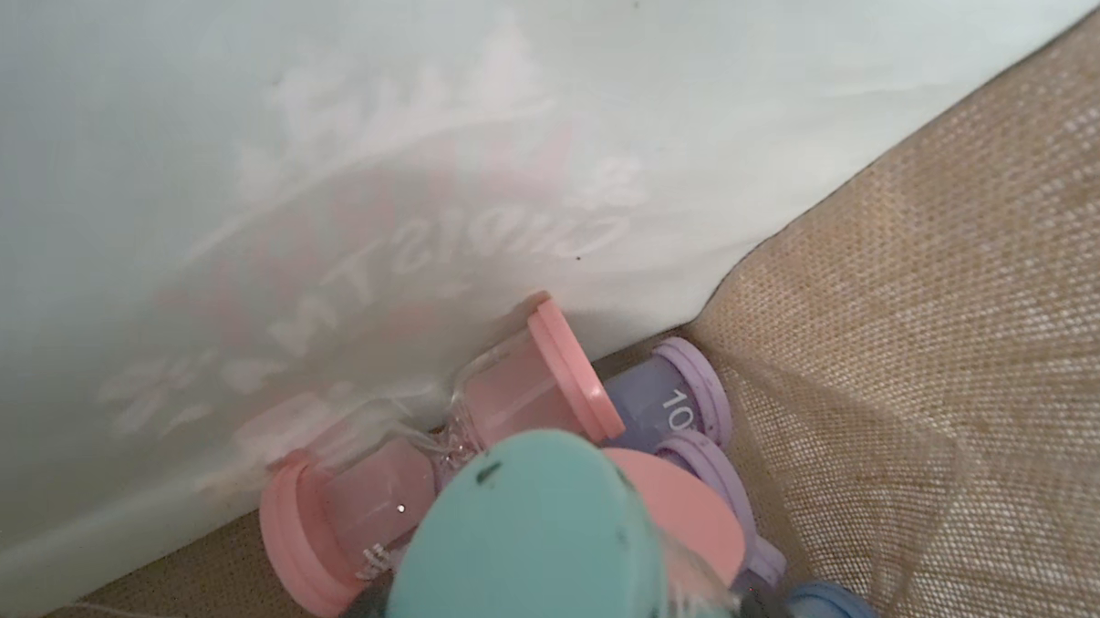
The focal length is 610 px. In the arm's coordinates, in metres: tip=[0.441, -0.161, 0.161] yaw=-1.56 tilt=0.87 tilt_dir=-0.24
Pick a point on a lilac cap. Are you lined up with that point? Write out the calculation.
Lilac cap: pixel (681, 355)
Where the gripper would land, going straight down: (525, 595)
Gap right in the picture ~ 0.085 m
Gap up in the picture ~ 0.057 m
Picture right, in the arm's axes = (cos(yaw), sin(yaw)) = (cos(-1.56), sin(-1.56)) = (0.011, -1.000)
Picture up, in the arm's axes = (-sin(yaw), cos(yaw)) = (1.000, 0.011)
Move = gap right * picture right + gap up * picture up = 0.085 * (0.011, -1.000) + 0.057 * (1.000, 0.011) = (0.058, -0.084) m
Goal = tip + move = (0.441, -0.161) + (0.058, -0.084) = (0.499, -0.245) m
Length of the move = sqrt(0.058**2 + (-0.084)**2) = 0.102 m
Lined up (within 0.02 m)? 0.102 >= 0.02, so no
